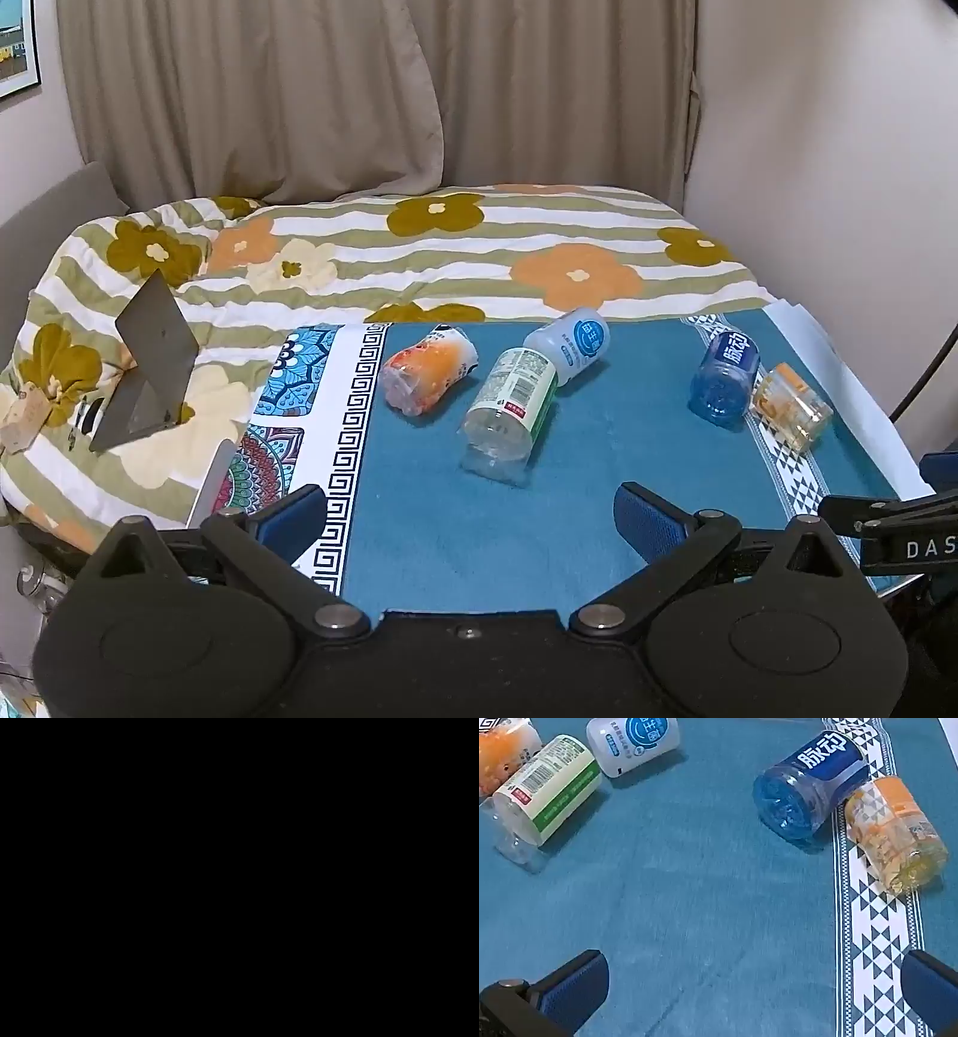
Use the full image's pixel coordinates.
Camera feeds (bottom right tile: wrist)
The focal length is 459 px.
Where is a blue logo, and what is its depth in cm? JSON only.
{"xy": [634, 735], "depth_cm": 37.7}
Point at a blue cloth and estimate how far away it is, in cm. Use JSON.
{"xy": [681, 898], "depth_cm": 33.8}
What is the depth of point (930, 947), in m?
0.32
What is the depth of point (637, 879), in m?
0.34
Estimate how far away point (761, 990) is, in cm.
29.6
